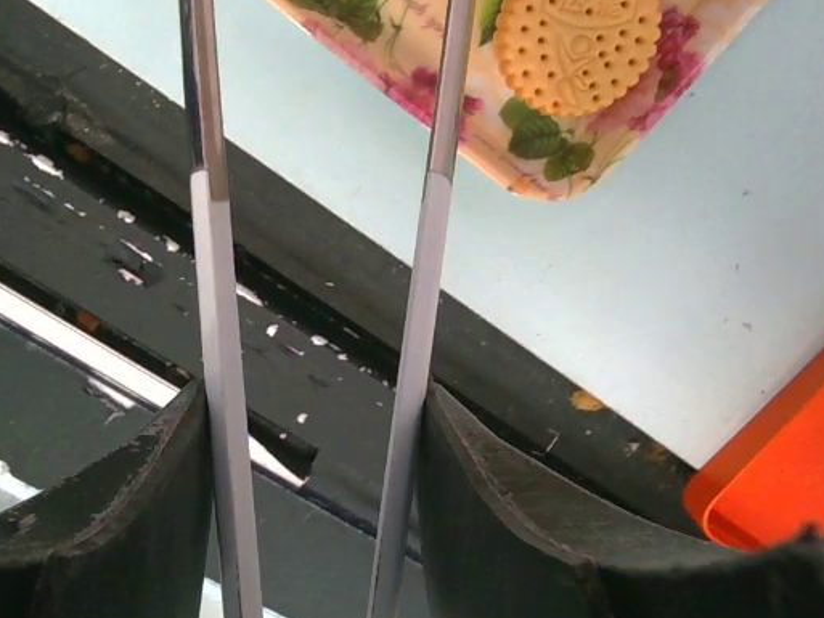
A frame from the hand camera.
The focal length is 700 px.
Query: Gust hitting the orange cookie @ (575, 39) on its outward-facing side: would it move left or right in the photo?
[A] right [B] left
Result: B
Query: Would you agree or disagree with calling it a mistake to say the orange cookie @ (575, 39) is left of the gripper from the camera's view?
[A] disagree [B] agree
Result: B
